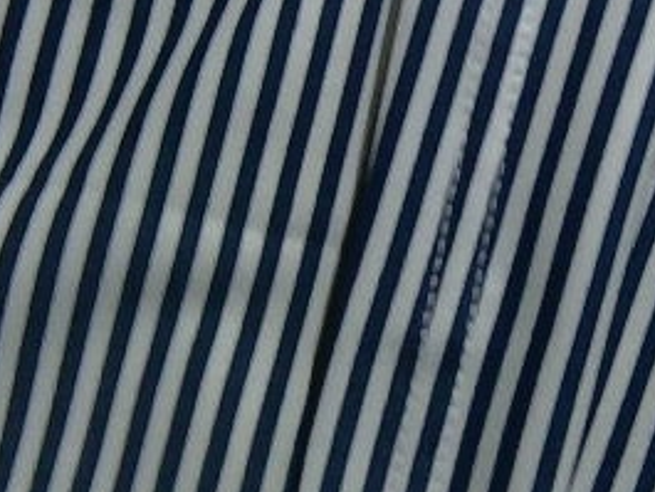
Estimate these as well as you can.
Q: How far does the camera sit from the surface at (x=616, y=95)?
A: approximately 16.7 cm
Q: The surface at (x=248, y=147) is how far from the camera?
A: approximately 17.6 cm
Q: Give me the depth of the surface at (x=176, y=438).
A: approximately 17.5 cm
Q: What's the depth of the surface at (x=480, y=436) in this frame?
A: approximately 17.0 cm
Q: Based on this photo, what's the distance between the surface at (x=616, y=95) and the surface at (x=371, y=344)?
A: approximately 5.2 cm
